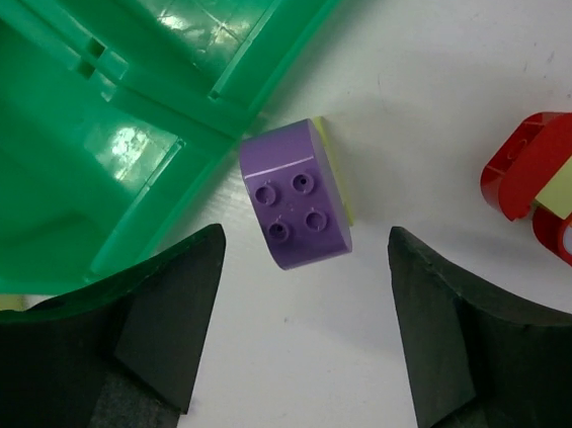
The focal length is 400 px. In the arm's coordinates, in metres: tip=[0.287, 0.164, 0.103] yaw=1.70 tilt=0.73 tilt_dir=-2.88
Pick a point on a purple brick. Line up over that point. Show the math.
Purple brick: pixel (296, 209)
Spot straight below the gripper: (311, 223)
Gap right in the picture ≈ -0.006 m
Gap up in the picture ≈ 0.006 m
Picture right, in the arm's axes = (cos(yaw), sin(yaw)) = (cos(1.70), sin(1.70)) = (-0.129, 0.992)
Picture up, in the arm's axes = (-sin(yaw), cos(yaw)) = (-0.992, -0.129)
Move = gap right * picture right + gap up * picture up = -0.006 * (-0.129, 0.992) + 0.006 * (-0.992, -0.129) = (-0.005, -0.007) m
New position = tip + move = (0.287, 0.164) + (-0.005, -0.007) = (0.282, 0.157) m
Distance to move = sqrt((-0.005)^2 + (-0.007)^2) = 0.009 m
Lined up to begin with (within 0.02 m)? 0.009 < 0.02, so yes
